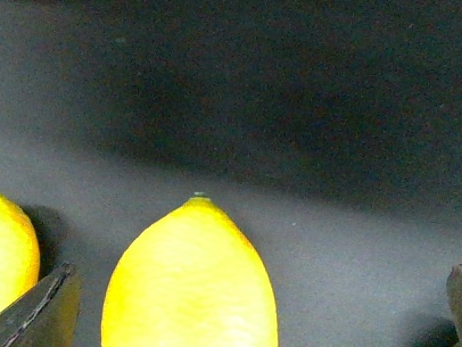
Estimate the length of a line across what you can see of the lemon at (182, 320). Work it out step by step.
True size ≈ 6.3 cm
Edges: (101, 320), (275, 320)
Size in pixels = 275 - 101 = 174 px
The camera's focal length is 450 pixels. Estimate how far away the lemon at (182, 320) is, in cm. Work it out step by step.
Distance = focal length * true size / size in pixels = 450 * 6.3 / 174 = 16.3 cm
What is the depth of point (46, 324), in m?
0.082
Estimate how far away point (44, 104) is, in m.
0.217
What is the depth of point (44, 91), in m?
0.218
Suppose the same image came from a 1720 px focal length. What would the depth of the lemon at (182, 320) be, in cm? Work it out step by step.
Distance = focal length * true size / size in pixels = 1720 * 6.3 / 174 = 62.3 cm
